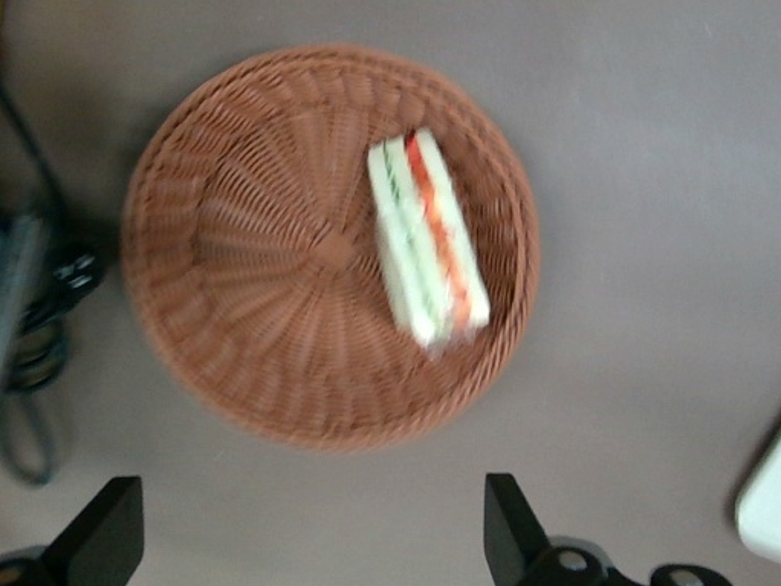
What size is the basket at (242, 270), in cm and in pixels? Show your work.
Actual span ≈ 29.0 cm
Opposite edges: (121, 247), (538, 247)
Span in the image = 538 − 121 = 417 px
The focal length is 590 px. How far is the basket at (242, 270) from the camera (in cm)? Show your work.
Distance = focal length × actual span ÷ span in the image = 590 × 29.0 ÷ 417 = 41.0 cm
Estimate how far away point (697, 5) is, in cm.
42.7
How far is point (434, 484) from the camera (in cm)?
50.9
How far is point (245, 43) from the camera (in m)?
0.436
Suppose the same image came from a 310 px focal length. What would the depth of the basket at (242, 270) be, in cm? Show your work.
Distance = focal length × actual span ÷ span in the image = 310 × 29.0 ÷ 417 = 21.6 cm
